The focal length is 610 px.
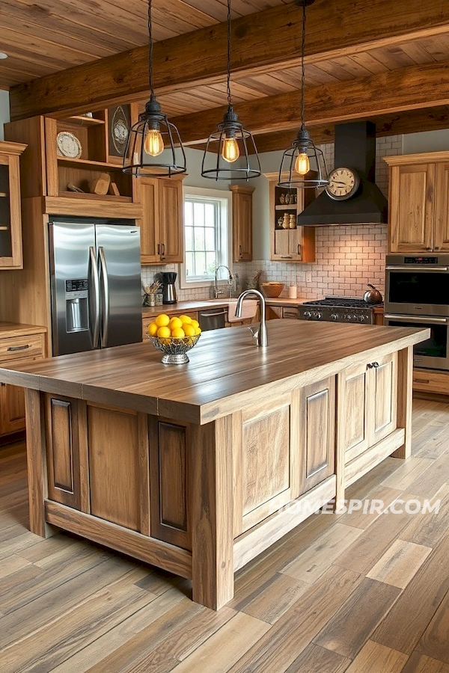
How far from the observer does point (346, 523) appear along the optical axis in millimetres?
3412

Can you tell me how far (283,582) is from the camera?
278 centimetres

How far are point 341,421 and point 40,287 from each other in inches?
111

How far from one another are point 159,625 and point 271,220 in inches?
231

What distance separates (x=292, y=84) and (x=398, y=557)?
161 inches

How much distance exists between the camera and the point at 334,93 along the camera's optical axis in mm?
5289

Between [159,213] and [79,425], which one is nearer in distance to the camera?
[79,425]

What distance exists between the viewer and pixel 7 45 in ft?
13.8

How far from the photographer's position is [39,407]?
3162 mm

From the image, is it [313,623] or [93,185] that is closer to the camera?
[313,623]

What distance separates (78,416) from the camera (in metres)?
3.05

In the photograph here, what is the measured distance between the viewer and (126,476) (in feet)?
9.57

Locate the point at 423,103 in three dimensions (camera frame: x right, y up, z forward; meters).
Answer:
(1.59, 1.86, 4.91)

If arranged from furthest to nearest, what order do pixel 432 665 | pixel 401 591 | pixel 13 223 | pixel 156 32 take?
pixel 13 223
pixel 156 32
pixel 401 591
pixel 432 665

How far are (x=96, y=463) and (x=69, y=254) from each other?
2.52 metres

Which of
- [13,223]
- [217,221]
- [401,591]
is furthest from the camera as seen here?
[217,221]

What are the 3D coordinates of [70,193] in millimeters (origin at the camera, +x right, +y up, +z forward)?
(-1311, 1222, 5234)

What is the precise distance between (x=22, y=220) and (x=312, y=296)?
3.88 metres

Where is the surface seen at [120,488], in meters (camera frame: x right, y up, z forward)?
(-0.50, -0.73, 2.95)

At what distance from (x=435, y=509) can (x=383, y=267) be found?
3.99 m

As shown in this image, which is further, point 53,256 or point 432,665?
point 53,256

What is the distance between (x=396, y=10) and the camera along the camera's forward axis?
3.18 meters

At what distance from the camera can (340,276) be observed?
7426 mm
